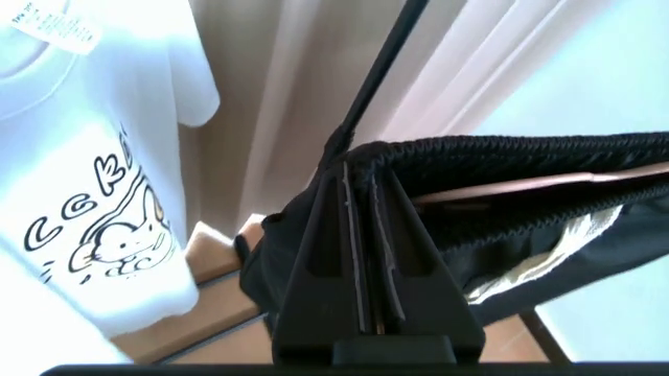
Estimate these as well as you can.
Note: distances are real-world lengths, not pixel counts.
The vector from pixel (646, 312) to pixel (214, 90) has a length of 136.2 centimeters.
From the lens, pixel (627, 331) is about 108.7 centimeters away.
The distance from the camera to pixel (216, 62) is 59.5 centimeters.
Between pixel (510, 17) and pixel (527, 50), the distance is 23.2 centimeters.
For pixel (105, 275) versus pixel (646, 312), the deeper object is pixel (646, 312).
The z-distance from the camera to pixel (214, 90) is 54.9 centimeters.
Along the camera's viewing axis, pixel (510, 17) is 78.6 centimeters out.
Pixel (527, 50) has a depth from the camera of 96.9 centimeters.
